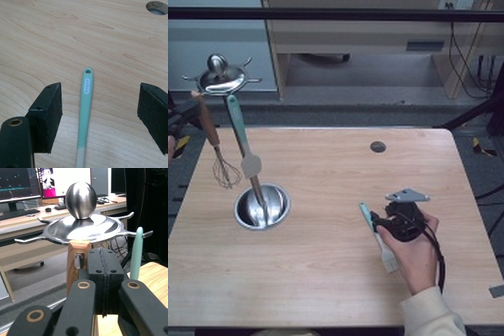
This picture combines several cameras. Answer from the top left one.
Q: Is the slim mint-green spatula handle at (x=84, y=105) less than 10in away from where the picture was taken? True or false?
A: true
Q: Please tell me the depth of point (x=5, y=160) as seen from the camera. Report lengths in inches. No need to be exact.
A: 2in or so.
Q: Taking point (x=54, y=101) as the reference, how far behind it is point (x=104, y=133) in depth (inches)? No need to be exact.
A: My estimate is 3in.
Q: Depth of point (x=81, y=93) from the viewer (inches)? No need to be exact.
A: About 8in from the camera.
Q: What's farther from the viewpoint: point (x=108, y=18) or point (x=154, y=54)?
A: That's point (x=108, y=18).
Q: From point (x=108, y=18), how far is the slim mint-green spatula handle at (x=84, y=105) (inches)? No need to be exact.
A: The distance is about 7in.
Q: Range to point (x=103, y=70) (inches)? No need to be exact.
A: I'd estimate 9in.
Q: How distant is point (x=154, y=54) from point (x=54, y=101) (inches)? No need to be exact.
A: ~8in
